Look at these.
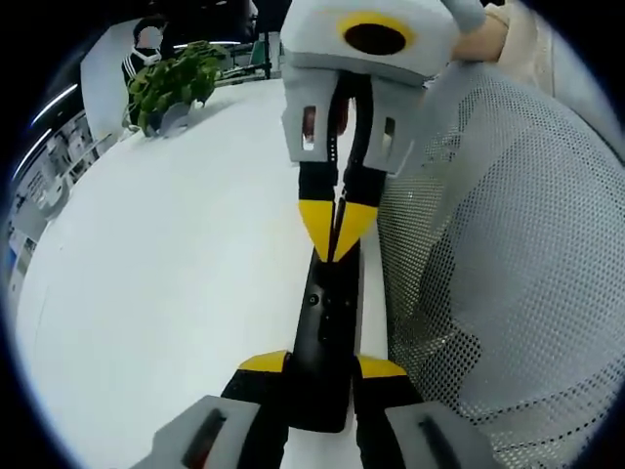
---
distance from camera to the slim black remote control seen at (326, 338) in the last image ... 118 millimeters
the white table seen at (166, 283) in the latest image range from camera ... 148 millimeters
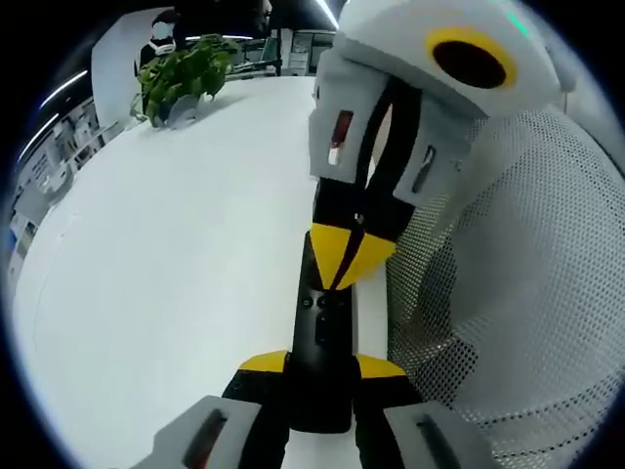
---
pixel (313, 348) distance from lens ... 115 millimeters
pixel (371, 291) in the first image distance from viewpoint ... 156 millimeters
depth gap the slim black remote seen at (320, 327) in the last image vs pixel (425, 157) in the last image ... 40 millimeters
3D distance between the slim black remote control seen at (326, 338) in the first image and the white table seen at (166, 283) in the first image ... 152 millimeters
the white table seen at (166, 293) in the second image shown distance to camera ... 140 millimeters
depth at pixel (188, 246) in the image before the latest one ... 175 millimeters
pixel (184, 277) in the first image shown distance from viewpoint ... 155 millimeters
